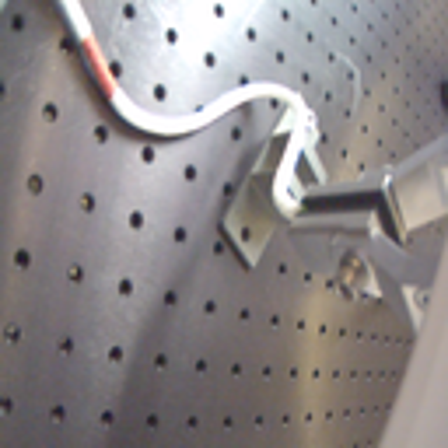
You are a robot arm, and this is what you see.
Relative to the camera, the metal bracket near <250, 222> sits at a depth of 20.7 cm.
